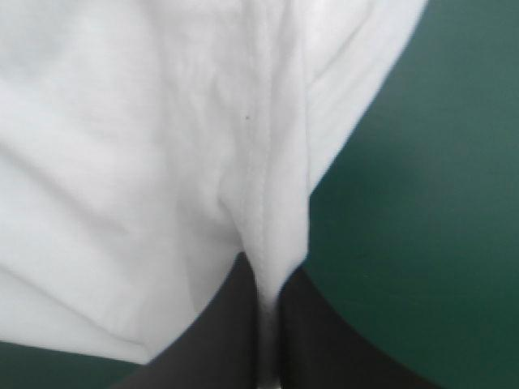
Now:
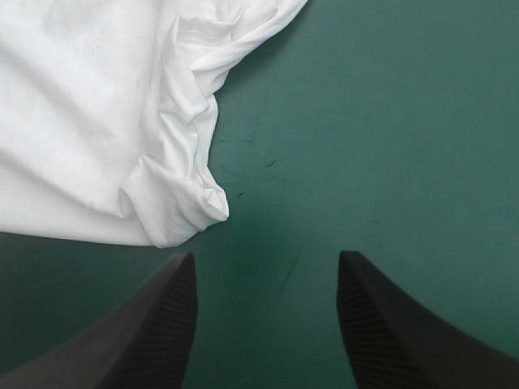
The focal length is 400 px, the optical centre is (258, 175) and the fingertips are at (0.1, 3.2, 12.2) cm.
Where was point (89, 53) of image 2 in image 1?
[68, 104]
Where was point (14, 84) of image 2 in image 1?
out of view
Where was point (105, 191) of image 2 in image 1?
[126, 309]
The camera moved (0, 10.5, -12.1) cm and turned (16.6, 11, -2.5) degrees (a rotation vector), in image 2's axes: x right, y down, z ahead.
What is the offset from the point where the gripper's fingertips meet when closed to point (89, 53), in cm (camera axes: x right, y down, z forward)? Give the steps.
Same point in image 1: (68, 104)
Lens distortion: small
With the camera's turn undone = (68, 104) rotated by (-16.6, -11, 2.5) degrees = (-33, 209)
Disparity in y = 209 - 53 = 156 px
Pixels from centre = 209 - 175 = 34 px
Depth = (focal length * move down - pixels from centre * move ahead) / disparity = (400 * 10.5 - 34 * (-12.1)) / 156 = (4200 - (-411.4)) / 156 = 4611.4 / 156 = 29.6 cm
Right of the camera = (x - centre x) * depth / focal length = (89 - 258) * 29.6 / 400 = -12.5 cm
Down from the camera = (y - centre y) * depth / focal length = (53 - 175) * 29.6 / 400 = -9.0 cm
From the fingertips = (right, down, depth) - fingertips = (-12.5, -9.0, 29.6) - (0.1, 3.2, 12.2) = (-12.6, -12.2, 17.4) cm
Would the fingertips close on that exact spot? no
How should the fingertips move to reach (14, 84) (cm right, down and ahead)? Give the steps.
Same point in image 1: out of view, so can't triangulate
Depth by eye ≈ 28.7 cm
Right of the camera ≈ -17.3 cm
Down from the camera ≈ -6.5 cm
From the fingertips = (right, down, depth) - fingertips = (-17.3, -6.5, 28.7) - (0.1, 3.2, 12.2) = (-17.4, -9.7, 16.5) cm
Would the fingertips close on that exact spot? no
